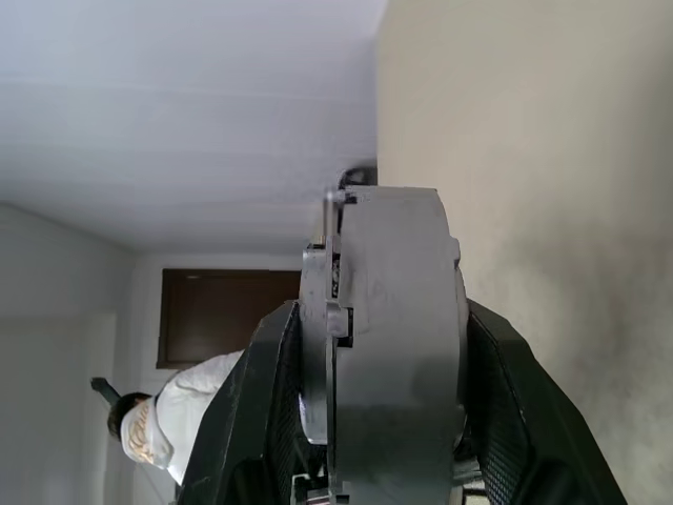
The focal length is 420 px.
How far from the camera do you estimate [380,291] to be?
0.080m

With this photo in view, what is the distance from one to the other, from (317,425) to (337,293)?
0.027 m

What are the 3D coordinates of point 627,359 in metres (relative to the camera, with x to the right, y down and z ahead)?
(0.140, 0.050, 0.195)

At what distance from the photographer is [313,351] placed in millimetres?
81

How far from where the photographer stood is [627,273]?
0.196 metres

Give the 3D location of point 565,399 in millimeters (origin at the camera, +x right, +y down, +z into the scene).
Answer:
(38, 24, 67)

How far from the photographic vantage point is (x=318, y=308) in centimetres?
8.2

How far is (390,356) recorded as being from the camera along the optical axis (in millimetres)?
76

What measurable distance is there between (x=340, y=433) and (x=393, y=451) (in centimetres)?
1.0

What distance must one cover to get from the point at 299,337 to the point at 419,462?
0.032 metres

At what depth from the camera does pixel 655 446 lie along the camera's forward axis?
0.590 ft

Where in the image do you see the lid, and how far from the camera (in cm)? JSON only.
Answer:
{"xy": [321, 317], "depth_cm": 8.1}

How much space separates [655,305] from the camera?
0.181m

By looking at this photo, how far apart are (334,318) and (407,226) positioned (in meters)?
0.026

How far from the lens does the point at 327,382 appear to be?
0.078 meters
